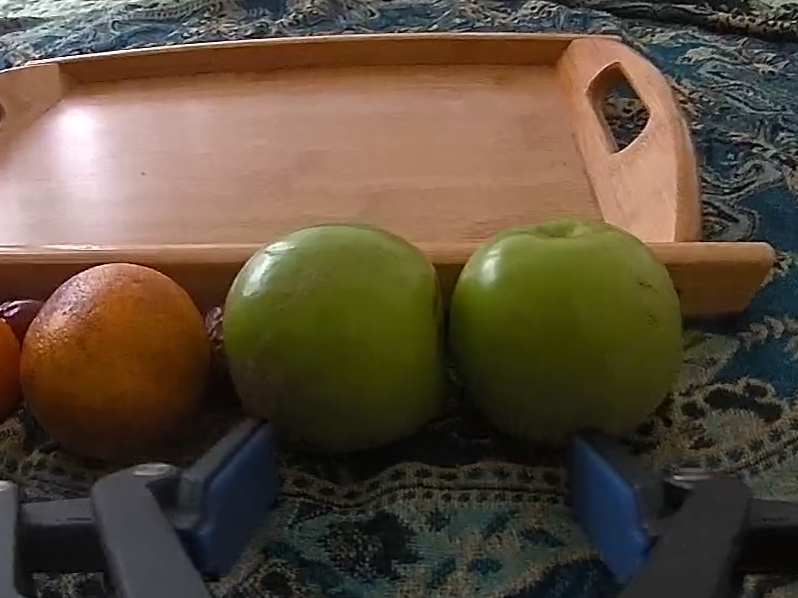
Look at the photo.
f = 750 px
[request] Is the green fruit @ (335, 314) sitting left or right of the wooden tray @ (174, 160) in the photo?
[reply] right
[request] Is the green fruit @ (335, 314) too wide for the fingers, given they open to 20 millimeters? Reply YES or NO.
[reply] YES
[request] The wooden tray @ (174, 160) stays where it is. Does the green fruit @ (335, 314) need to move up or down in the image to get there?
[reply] up
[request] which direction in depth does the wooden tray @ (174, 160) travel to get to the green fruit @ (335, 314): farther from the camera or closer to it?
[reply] closer
